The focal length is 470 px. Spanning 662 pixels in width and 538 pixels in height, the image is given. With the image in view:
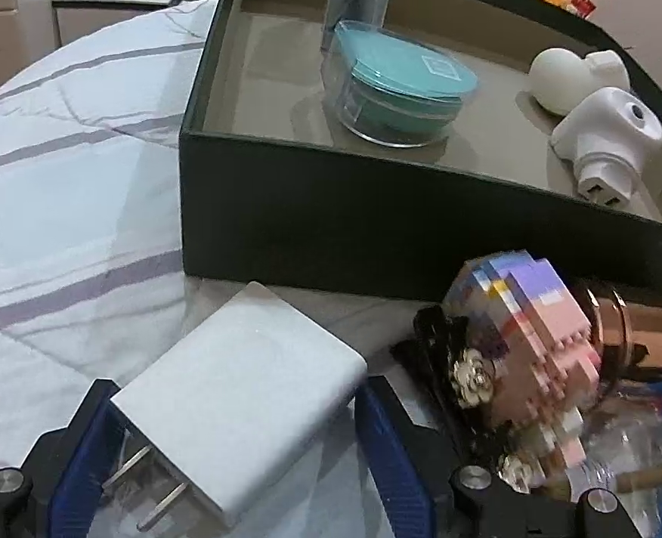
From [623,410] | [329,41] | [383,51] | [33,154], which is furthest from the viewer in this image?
[329,41]

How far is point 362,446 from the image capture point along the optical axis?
0.109 metres

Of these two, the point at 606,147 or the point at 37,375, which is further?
the point at 606,147

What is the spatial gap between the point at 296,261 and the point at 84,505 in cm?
8.6

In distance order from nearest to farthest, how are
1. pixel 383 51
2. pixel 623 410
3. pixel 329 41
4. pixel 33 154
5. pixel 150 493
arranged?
pixel 150 493 < pixel 623 410 < pixel 33 154 < pixel 383 51 < pixel 329 41

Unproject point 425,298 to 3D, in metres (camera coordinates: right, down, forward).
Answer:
(0.032, 0.009, 0.152)

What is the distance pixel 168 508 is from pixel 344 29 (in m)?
0.200

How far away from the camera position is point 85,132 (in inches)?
6.43

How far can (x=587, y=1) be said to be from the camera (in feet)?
3.483

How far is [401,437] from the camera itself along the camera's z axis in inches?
3.58

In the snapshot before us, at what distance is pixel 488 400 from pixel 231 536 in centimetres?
7.3

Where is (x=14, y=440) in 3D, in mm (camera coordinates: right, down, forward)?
(-78, 45, 93)

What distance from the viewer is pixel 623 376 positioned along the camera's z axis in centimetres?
11.9

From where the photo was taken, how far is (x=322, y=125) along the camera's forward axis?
0.654 ft

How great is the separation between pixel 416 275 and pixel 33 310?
11.5 centimetres

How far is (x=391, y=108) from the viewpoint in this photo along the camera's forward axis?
7.04 inches

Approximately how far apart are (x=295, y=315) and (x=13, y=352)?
0.080 metres

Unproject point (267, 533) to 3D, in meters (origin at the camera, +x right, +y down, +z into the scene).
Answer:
(-0.013, 0.064, 0.100)

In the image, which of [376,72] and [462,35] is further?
[462,35]

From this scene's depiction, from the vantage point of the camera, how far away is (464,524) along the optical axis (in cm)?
6.9

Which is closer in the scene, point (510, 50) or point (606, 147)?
point (606, 147)

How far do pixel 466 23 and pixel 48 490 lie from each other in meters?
0.345

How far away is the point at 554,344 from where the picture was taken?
101 mm
